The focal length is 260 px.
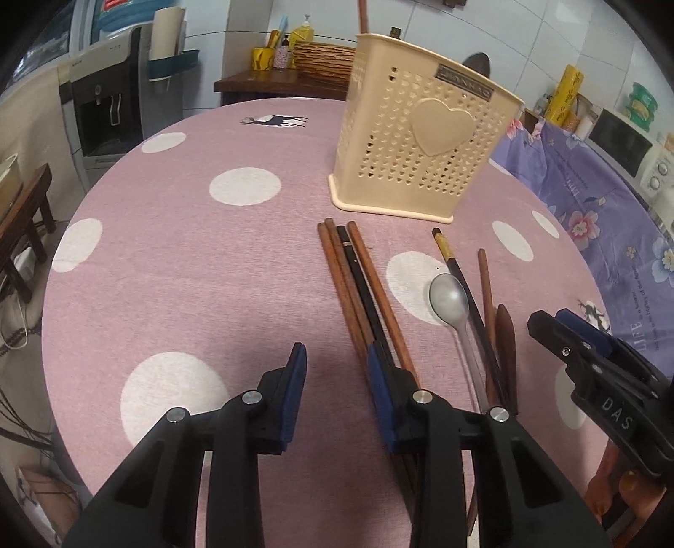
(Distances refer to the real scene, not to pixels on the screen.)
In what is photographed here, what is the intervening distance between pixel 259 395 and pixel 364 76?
19.5 cm

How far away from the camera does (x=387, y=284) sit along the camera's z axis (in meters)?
0.187

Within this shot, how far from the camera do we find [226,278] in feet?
0.536

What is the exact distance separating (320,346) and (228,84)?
84.7 cm

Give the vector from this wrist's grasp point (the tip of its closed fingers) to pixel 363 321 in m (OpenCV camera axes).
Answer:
(0.017, -0.011, 0.029)

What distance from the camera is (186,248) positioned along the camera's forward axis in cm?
17.1

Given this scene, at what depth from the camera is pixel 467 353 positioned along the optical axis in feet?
0.537

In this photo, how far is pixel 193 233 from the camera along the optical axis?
7.10 inches

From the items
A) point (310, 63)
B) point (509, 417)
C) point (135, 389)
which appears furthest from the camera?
point (310, 63)

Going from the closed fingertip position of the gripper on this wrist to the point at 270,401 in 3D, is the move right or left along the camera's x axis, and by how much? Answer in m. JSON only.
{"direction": "left", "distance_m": 0.021}

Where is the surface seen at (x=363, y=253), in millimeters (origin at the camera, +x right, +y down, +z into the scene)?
(19, -22, 193)

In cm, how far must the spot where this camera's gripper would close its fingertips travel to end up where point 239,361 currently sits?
5.5

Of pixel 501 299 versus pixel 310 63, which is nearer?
pixel 501 299

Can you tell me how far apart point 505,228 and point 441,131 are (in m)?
0.194

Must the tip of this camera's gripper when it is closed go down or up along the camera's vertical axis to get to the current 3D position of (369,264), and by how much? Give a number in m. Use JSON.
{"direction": "up", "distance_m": 0.048}

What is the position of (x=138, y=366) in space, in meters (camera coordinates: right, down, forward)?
(-0.118, 0.050, 0.113)

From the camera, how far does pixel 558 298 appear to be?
9.08 inches

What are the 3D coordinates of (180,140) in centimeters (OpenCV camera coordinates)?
(-22.1, -20.1, 27.4)

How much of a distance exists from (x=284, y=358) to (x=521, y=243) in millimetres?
322

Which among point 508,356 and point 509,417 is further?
point 508,356

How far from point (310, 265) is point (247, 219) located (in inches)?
2.77

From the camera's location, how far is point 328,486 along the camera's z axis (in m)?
0.101

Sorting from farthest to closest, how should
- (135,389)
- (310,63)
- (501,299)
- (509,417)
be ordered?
1. (310,63)
2. (501,299)
3. (135,389)
4. (509,417)

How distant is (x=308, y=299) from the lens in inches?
6.55

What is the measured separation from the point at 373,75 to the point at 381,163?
7.7cm

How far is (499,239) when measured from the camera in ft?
0.875

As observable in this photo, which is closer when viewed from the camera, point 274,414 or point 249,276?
point 274,414
